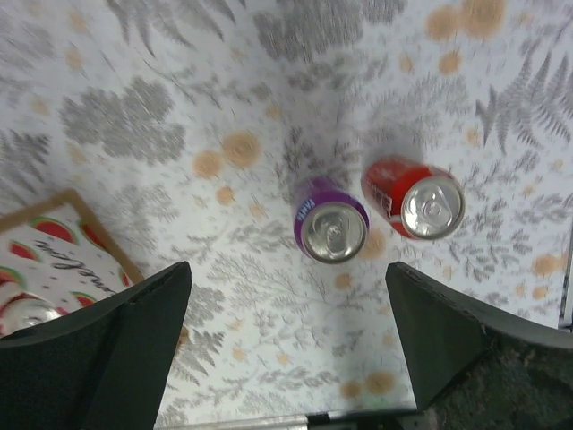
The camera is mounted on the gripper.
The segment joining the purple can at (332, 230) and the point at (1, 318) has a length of 29.3 centimetres.
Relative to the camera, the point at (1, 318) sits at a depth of 29.8 centimetres.
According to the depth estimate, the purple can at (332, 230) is 28.6 centimetres from the camera.
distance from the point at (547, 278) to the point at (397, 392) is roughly 24.4 centimetres
